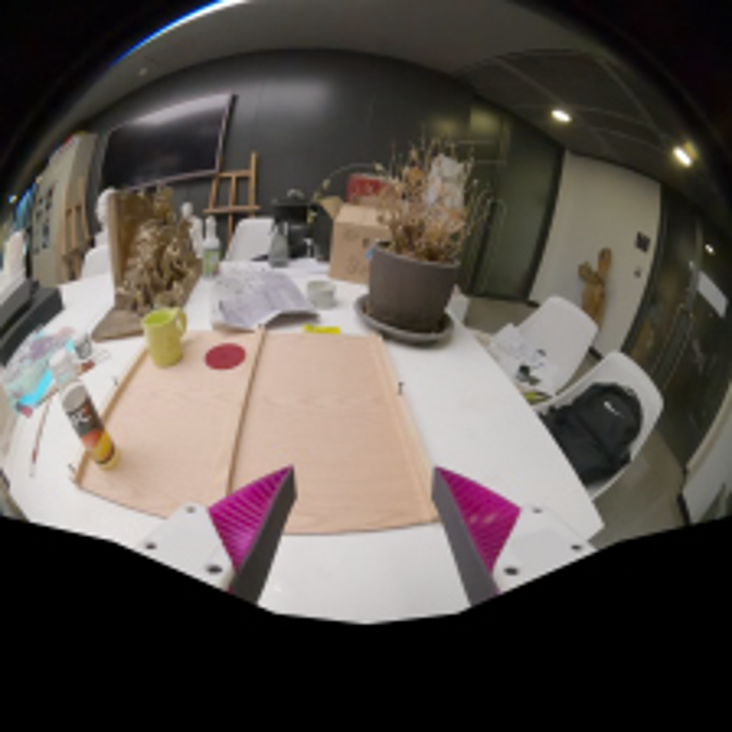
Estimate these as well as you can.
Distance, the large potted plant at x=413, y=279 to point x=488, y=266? roughly 129.8 in
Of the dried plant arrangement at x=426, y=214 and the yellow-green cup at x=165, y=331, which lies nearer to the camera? the yellow-green cup
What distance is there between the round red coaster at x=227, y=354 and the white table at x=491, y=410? roughly 21.6 in
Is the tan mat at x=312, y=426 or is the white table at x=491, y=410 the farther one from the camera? the white table
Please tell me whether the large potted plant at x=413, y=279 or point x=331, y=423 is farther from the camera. the large potted plant at x=413, y=279
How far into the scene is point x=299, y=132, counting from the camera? roughly 70.7 in
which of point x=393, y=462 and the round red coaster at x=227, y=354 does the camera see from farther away the round red coaster at x=227, y=354
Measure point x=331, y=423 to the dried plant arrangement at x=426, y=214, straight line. roughly 21.6 in
